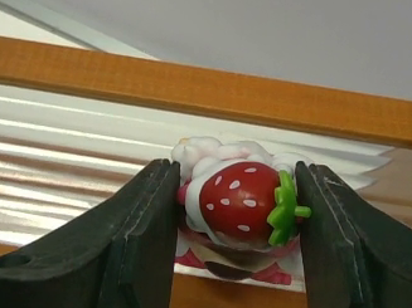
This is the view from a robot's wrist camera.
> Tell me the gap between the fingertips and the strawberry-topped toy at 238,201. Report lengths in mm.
Approximately 32 mm.
